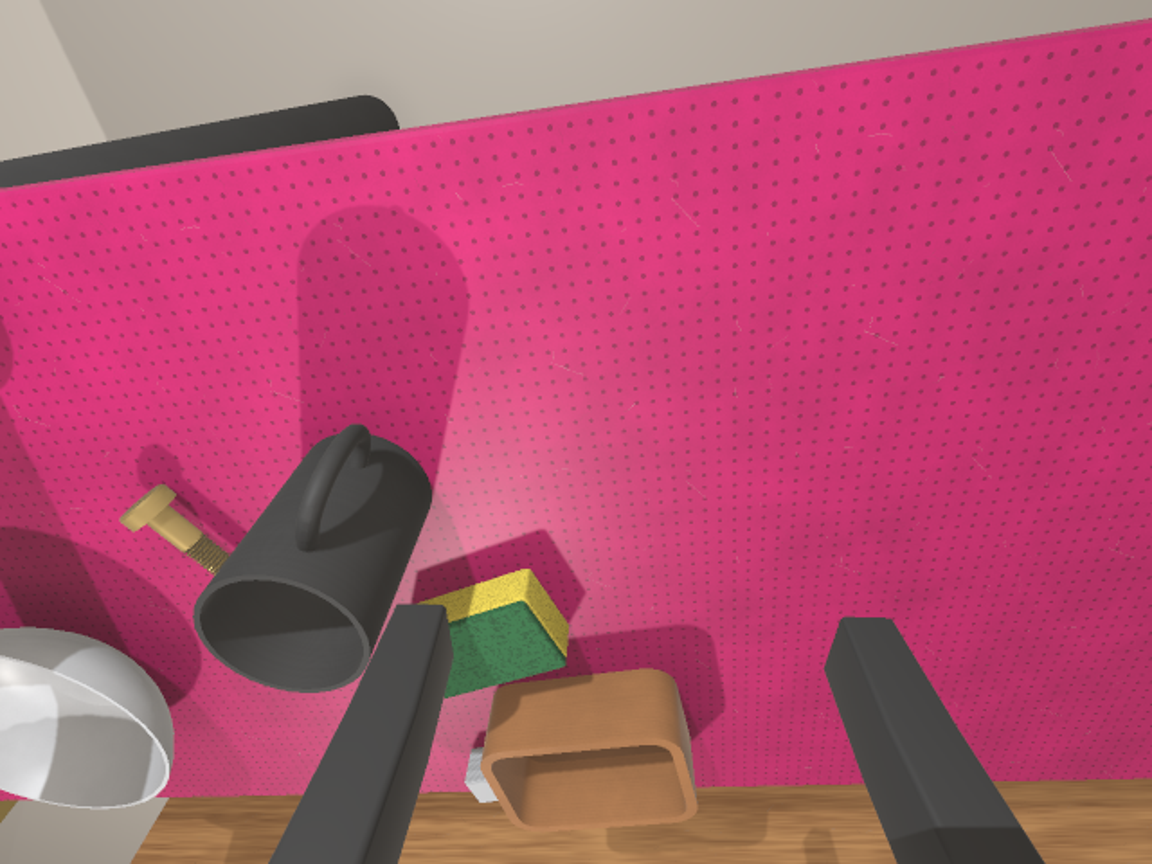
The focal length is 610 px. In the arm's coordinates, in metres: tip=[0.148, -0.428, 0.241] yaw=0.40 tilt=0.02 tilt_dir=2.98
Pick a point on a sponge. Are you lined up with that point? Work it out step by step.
Sponge: at (503, 632)
Going straight down, the gripper lands at: (624, 293)
Gap right in the picture ~ -0.067 m
Gap up in the picture ~ -0.210 m
Picture right, in the arm's axes = (cos(yaw), sin(yaw)) = (cos(0.40), sin(0.40)) = (0.921, 0.389)
Picture up, in the arm's axes = (-sin(yaw), cos(yaw)) = (-0.389, 0.921)
Move = gap right * picture right + gap up * picture up = -0.067 * (0.921, 0.389) + (-0.210) * (-0.389, 0.921) = (0.020, -0.219) m
Target = tip + move = (0.148, -0.428) + (0.020, -0.219) = (0.168, -0.647) m
Length of the move = sqrt(0.020**2 + (-0.219)**2) = 0.220 m
Lined up (within 0.02 m)? 0.220 >= 0.02, so no
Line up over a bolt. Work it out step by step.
Bolt: at (173, 528)
Going straight down, the gripper lands at: (624, 293)
Gap right in the picture ~ -0.266 m
Gap up in the picture ~ -0.146 m
Picture right, in the arm's axes = (cos(yaw), sin(yaw)) = (cos(0.40), sin(0.40)) = (0.921, 0.389)
Picture up, in the arm's axes = (-sin(yaw), cos(yaw)) = (-0.389, 0.921)
Move = gap right * picture right + gap up * picture up = -0.266 * (0.921, 0.389) + (-0.146) * (-0.389, 0.921) = (-0.188, -0.238) m
Target = tip + move = (0.148, -0.428) + (-0.188, -0.238) = (-0.040, -0.666) m
Length of the move = sqrt((-0.188)**2 + (-0.238)**2) = 0.303 m
Lined up to begin with (within 0.02 m)? 0.303 >= 0.02, so no
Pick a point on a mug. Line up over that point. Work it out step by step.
Mug: at (328, 566)
Going straight down, the gripper lands at: (624, 293)
Gap right in the picture ~ -0.127 m
Gap up in the picture ~ -0.093 m
Picture right, in the arm's axes = (cos(yaw), sin(yaw)) = (cos(0.40), sin(0.40)) = (0.921, 0.389)
Picture up, in the arm's axes = (-sin(yaw), cos(yaw)) = (-0.389, 0.921)
Move = gap right * picture right + gap up * picture up = -0.127 * (0.921, 0.389) + (-0.093) * (-0.389, 0.921) = (-0.081, -0.135) m
Target = tip + move = (0.148, -0.428) + (-0.081, -0.135) = (0.067, -0.563) m
Length of the move = sqrt((-0.081)**2 + (-0.135)**2) = 0.157 m
Lined up to begin with (within 0.02 m)? 0.157 >= 0.02, so no
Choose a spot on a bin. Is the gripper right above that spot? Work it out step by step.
Bin: at (591, 774)
Going straight down, the gripper lands at: (624, 293)
Gap right in the picture ~ -0.009 m
Gap up in the picture ~ -0.398 m
Picture right, in the arm's axes = (cos(yaw), sin(yaw)) = (cos(0.40), sin(0.40)) = (0.921, 0.389)
Picture up, in the arm's axes = (-sin(yaw), cos(yaw)) = (-0.389, 0.921)
Move = gap right * picture right + gap up * picture up = -0.009 * (0.921, 0.389) + (-0.398) * (-0.389, 0.921) = (0.147, -0.370) m
Target = tip + move = (0.148, -0.428) + (0.147, -0.370) = (0.295, -0.798) m
Length of the move = sqrt(0.147**2 + (-0.370)**2) = 0.398 m
Lined up (within 0.02 m)? 0.398 >= 0.02, so no
